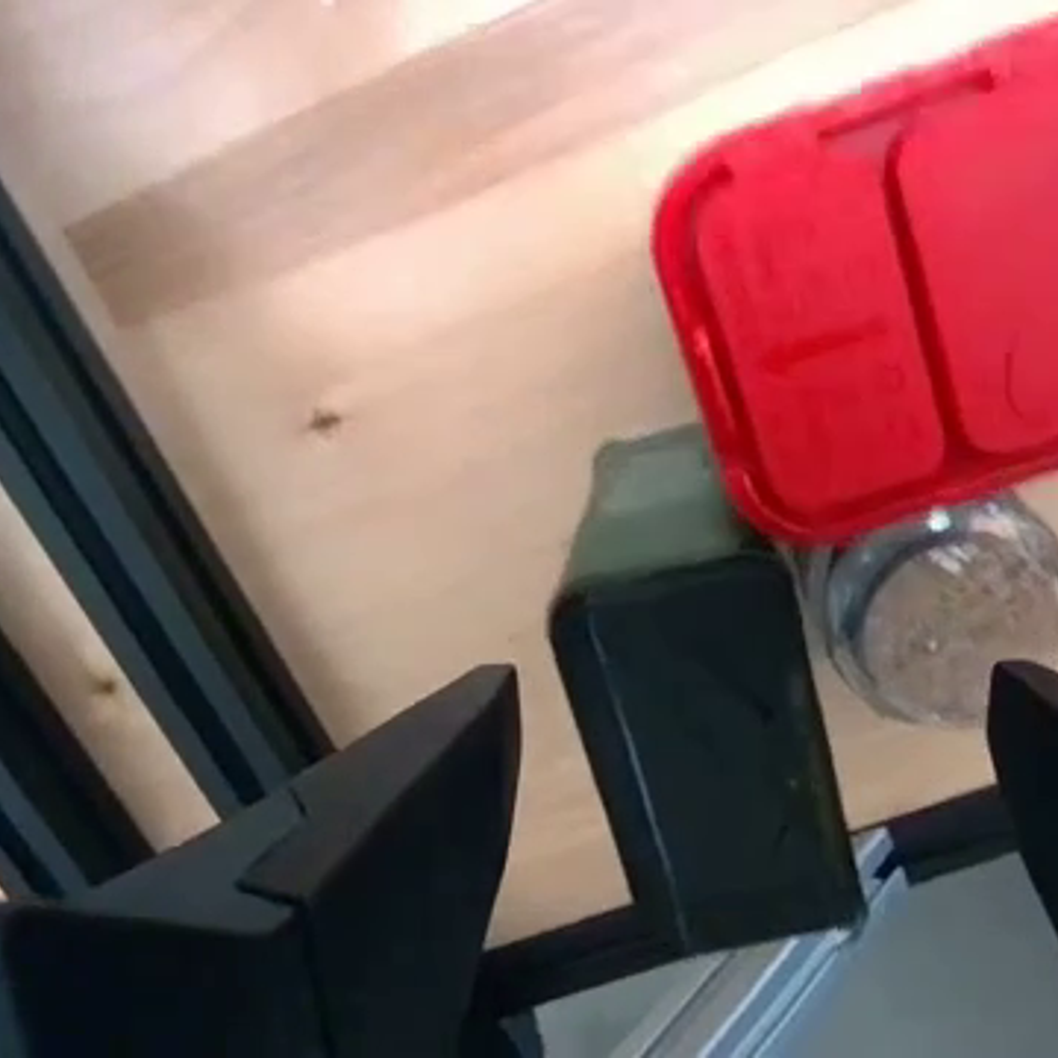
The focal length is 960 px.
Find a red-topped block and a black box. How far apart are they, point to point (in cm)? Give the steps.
Red-topped block: at (974, 251), depth ≈ 10.4 cm
Black box: at (695, 721), depth ≈ 12.7 cm
Offset in the image plane ≈ 6.3 cm
Depth offset = 12.7 - 10.4 = 2.3 cm
Distance = √(offset in the image plane² + depth offset²) = √(6.3² + 2.3²) = 6.7 cm
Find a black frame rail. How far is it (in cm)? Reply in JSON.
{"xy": [104, 506], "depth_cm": 18.2}
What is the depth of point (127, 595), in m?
0.190
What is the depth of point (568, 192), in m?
0.179
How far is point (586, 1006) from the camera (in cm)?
23.9
